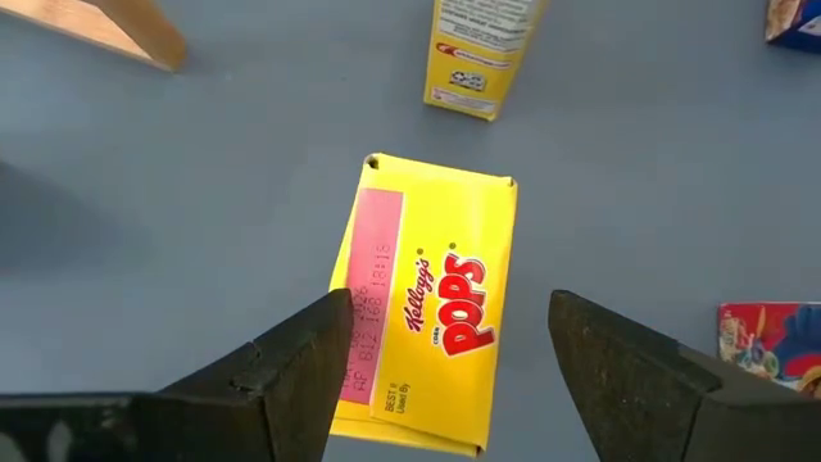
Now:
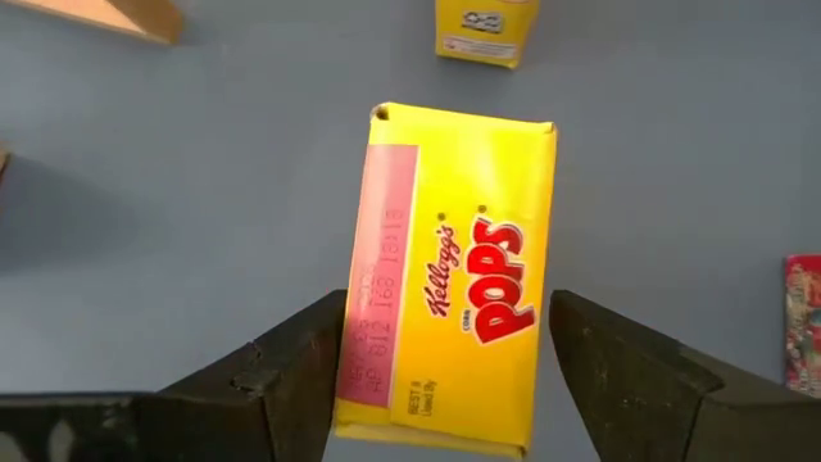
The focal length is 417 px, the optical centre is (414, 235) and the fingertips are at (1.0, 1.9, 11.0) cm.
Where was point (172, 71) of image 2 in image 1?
[173, 96]
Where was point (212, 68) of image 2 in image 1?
[212, 97]
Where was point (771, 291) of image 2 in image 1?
[705, 334]
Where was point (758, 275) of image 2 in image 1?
[693, 320]
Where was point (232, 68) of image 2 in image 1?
[232, 99]
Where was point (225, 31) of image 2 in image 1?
[227, 63]
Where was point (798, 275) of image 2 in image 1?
[729, 320]
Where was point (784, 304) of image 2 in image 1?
[717, 346]
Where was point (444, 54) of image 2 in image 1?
[431, 103]
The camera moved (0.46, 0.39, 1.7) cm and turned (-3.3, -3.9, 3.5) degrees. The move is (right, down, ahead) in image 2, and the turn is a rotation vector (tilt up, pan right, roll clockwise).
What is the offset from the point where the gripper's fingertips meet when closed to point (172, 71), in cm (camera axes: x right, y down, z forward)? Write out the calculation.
Same point in image 1: (173, 96)
Lens distortion: small
With the camera's turn undone = (173, 96) rotated by (3.3, 3.9, -3.5) degrees = (197, 88)
Parallax in x = 197 - 172 = 25 px
Pixels from centre = 197 - 414 = -217 px
Depth = (focal length * move right - pixels from centre * move ahead) / parallax = (417 * 0.46 - (-217) * 1.7) / 25 = (191.82 - (-368.9)) / 25 = 560.72 / 25 = 22.4 cm
Right of the camera ~ -13.2 cm
Down from the camera ~ -8.9 cm
From the fingertips = (right, down, depth) - fingertips = (-13.2, -8.9, 22.4) - (1.0, 1.9, 11.0) = (-14.2, -10.8, 11.4) cm
Between the fingers? no
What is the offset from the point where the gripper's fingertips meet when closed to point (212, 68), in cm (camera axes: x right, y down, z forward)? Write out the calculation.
Same point in image 1: (212, 97)
Lens distortion: small
With the camera's turn undone = (212, 97) rotated by (3.3, 3.9, -3.5) degrees = (234, 86)
Parallax in x = 234 - 212 = 22 px
Pixels from centre = 234 - 414 = -180 px
Depth = (focal length * move right - pixels from centre * move ahead) / parallax = (417 * 0.46 - (-180) * 1.7) / 22 = (191.82 - (-306)) / 22 = 497.82 / 22 = 22.6 cm
Right of the camera ~ -11.1 cm
Down from the camera ~ -9.1 cm
From the fingertips = (right, down, depth) - fingertips = (-11.1, -9.1, 22.6) - (1.0, 1.9, 11.0) = (-12.1, -11.0, 11.6) cm
Between the fingers? no
